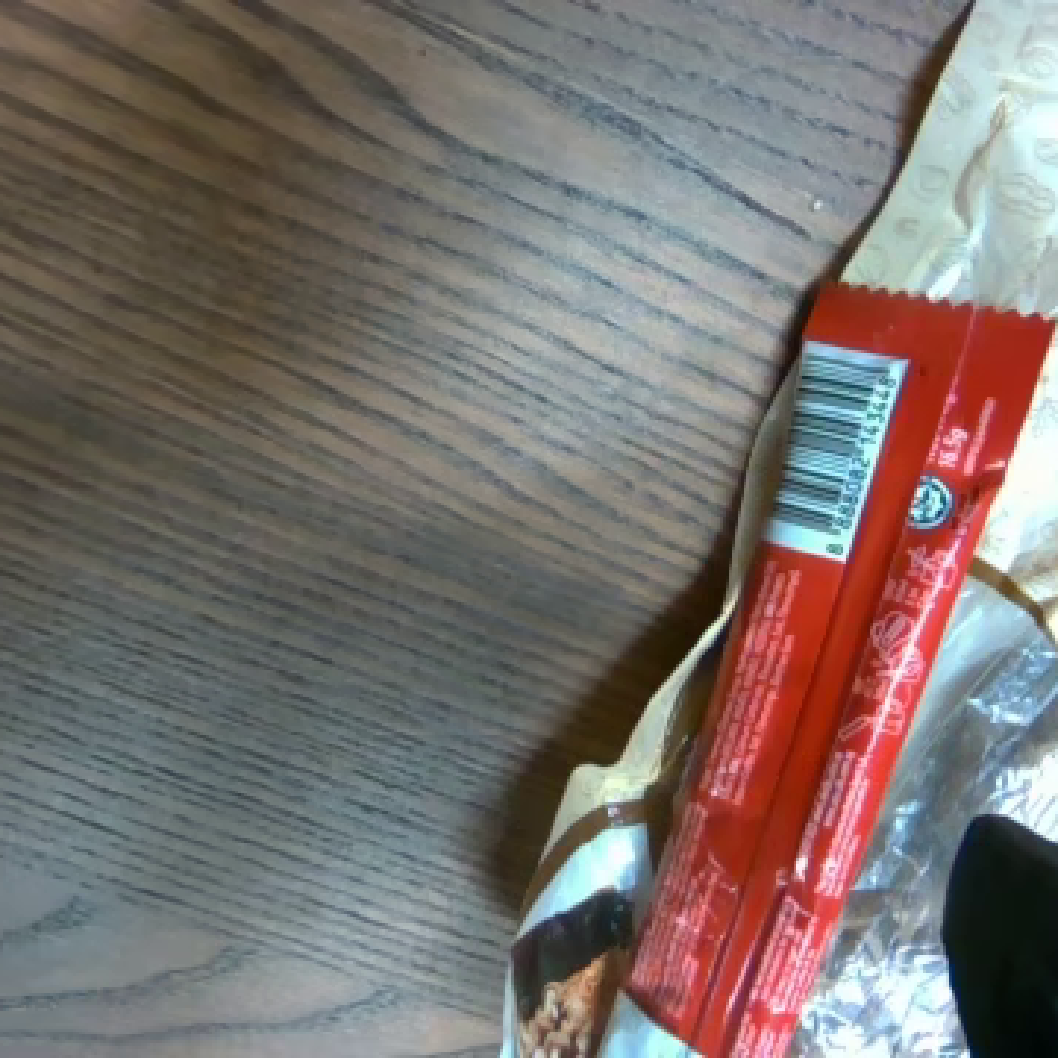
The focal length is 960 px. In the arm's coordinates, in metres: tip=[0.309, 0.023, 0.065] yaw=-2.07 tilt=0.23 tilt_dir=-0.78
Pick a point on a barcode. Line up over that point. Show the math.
Barcode: at (847, 380)
Where the gripper would land: (397, 623)
Gap right in the picture ≈ 0.070 m
Gap up in the picture ≈ 0.044 m
Picture right, in the arm's axes = (cos(yaw), sin(yaw)) = (cos(-2.07), sin(-2.07)) = (-0.479, -0.878)
Picture up, in the arm's axes = (-sin(yaw), cos(yaw)) = (0.878, -0.479)
Move = gap right × picture right + gap up × picture up = 0.070 × (-0.479, -0.878) + 0.044 × (0.878, -0.479) = (0.005, -0.083) m
Goal = tip + move = (0.309, 0.023) + (0.005, -0.083) = (0.314, -0.060) m
Distance to move = √(0.005² + (-0.083)²) = 0.083 m
Lined up before the move (within 0.02 m)? 0.083 ≥ 0.02, so no
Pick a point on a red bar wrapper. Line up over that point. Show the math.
Red bar wrapper: at (918, 368)
Where the gripper would land: (397, 623)
Gap right in the picture ≈ 0.078 m
Gap up in the picture ≈ 0.046 m
Picture right, in the arm's axes = (cos(yaw), sin(yaw)) = (cos(-2.07), sin(-2.07)) = (-0.479, -0.878)
Picture up, in the arm's axes = (-sin(yaw), cos(yaw)) = (0.878, -0.479)
Move = gap right × picture right + gap up × picture up = 0.078 × (-0.479, -0.878) + 0.046 × (0.878, -0.479) = (0.003, -0.091) m
Goal = tip + move = (0.309, 0.023) + (0.003, -0.091) = (0.312, -0.068) m
Distance to move = √(0.003² + (-0.091)²) = 0.091 m
Lined up before the move (within 0.02 m)? 0.091 ≥ 0.02, so no
